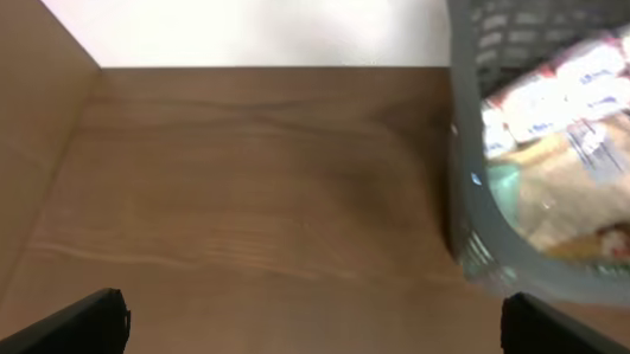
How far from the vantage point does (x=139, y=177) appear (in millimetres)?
616

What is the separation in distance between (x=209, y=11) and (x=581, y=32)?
1.640ft

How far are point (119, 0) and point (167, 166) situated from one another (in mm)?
268

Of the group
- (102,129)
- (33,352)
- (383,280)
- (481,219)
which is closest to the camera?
(33,352)

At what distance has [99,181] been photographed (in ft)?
2.034

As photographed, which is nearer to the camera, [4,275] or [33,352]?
[33,352]

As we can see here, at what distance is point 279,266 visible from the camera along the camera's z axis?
0.527 metres

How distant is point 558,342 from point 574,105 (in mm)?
404

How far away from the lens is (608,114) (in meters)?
0.385

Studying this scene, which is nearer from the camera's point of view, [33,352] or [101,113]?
[33,352]

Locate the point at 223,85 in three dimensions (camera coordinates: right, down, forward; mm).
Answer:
(-163, -163, 686)

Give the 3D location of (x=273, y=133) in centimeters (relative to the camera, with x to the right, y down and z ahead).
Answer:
(-6.8, -7.1, 62.9)

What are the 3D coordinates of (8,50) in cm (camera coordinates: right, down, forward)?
(-44.2, -18.3, 54.8)

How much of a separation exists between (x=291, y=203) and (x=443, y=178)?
0.224 metres

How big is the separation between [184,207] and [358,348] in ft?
1.051

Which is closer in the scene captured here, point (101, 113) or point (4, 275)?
point (4, 275)

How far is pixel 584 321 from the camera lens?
1.486ft

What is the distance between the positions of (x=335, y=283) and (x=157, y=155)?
14.13 inches

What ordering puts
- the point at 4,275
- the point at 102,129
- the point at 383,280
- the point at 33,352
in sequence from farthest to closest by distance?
the point at 102,129
the point at 4,275
the point at 383,280
the point at 33,352

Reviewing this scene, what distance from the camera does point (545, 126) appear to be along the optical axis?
15.90 inches

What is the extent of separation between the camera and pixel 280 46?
646 mm

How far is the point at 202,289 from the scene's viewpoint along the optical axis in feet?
1.715

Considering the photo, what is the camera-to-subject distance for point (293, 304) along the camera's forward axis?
501mm
